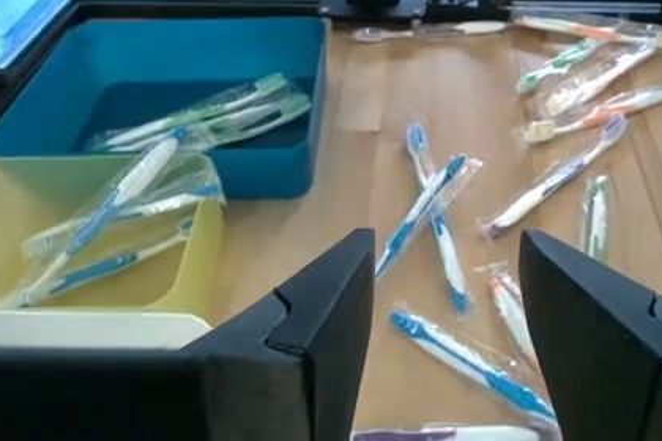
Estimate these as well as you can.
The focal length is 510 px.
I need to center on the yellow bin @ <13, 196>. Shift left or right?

left

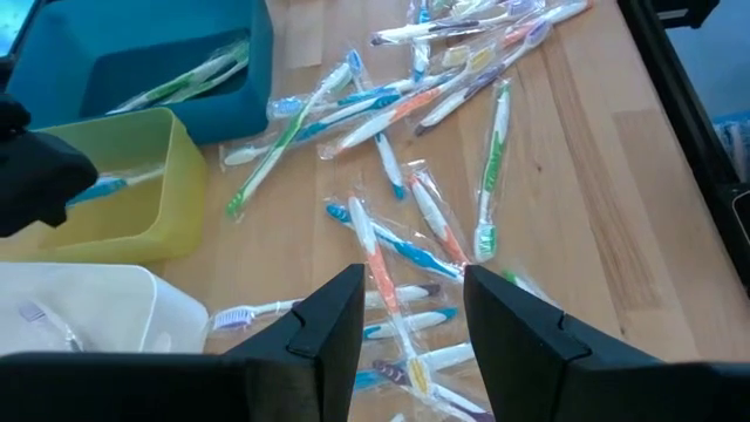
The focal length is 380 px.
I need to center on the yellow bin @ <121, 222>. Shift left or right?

left

